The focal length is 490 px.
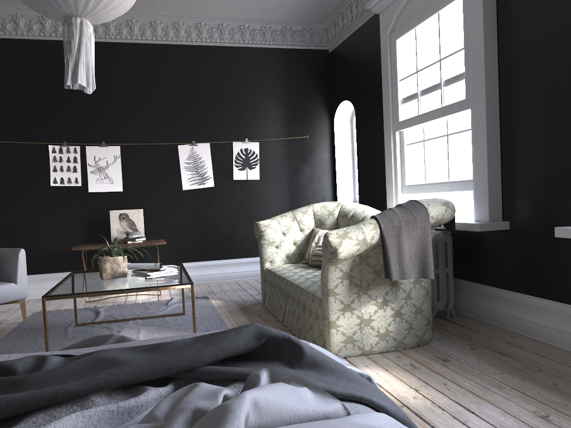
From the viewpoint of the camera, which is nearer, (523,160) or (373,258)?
(373,258)

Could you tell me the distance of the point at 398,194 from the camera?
18.6 feet

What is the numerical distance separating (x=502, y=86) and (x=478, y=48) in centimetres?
38

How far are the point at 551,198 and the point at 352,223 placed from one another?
2.22 meters

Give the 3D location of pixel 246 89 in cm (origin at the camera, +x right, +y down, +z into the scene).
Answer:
(-59, -204, 748)

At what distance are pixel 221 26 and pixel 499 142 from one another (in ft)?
15.5

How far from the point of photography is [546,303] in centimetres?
375

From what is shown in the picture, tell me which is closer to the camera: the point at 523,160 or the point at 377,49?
the point at 523,160

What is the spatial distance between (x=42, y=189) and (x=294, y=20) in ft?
14.5

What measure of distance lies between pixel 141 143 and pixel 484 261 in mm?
4919

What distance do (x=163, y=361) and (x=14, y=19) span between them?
22.8ft

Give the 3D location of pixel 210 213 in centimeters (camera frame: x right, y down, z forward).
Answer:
(-112, -16, 740)

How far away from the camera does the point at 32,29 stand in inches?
262

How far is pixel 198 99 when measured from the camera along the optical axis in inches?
287

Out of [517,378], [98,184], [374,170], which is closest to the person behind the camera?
[517,378]

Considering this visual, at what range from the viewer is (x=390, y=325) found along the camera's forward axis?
3.70 metres

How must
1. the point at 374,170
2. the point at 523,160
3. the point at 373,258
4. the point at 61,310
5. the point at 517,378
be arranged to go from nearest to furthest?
1. the point at 517,378
2. the point at 373,258
3. the point at 523,160
4. the point at 61,310
5. the point at 374,170

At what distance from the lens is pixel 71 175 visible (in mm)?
6875

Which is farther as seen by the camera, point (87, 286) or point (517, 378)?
point (87, 286)

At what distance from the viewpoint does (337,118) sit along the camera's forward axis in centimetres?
777

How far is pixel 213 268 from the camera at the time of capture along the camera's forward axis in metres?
7.42

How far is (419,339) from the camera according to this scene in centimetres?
380

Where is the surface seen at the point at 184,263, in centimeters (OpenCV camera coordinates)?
(-150, 58, 732)
